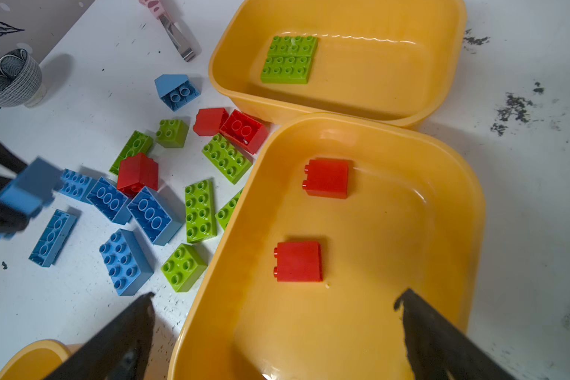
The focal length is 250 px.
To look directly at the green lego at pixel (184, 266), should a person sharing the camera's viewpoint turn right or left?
left
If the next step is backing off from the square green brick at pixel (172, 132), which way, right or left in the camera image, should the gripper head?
right
